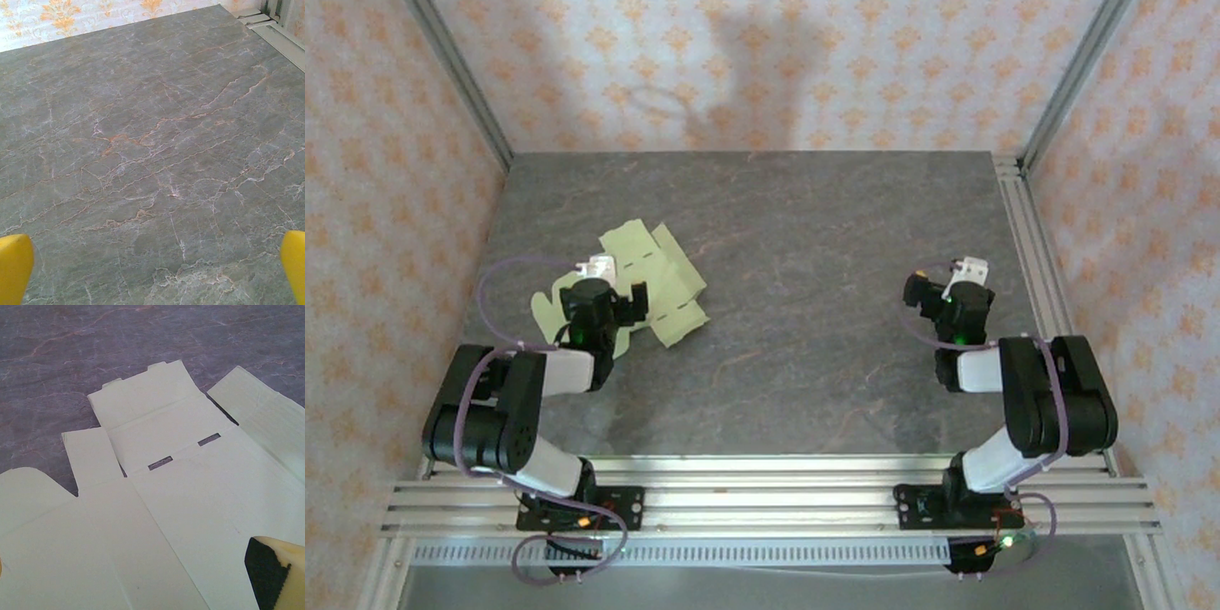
axial distance tip to the paper box near (172, 495)	76 mm
the paper box near (172, 495) sideways correction	35 mm right
